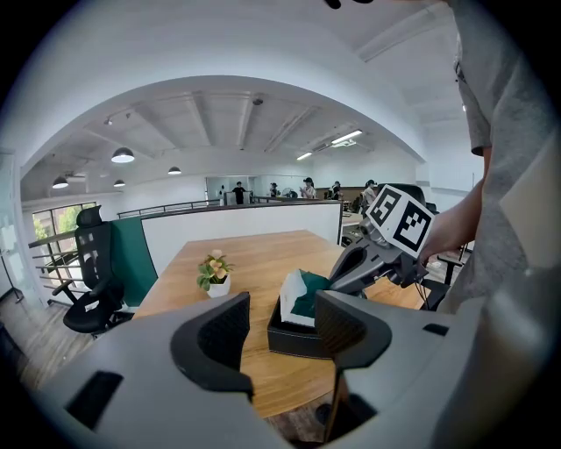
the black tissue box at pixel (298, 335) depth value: 19 centimetres.
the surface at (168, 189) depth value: 450 centimetres.
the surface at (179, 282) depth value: 43 centimetres.
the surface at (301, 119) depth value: 330 centimetres.
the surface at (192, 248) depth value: 77 centimetres.
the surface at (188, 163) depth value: 457 centimetres.
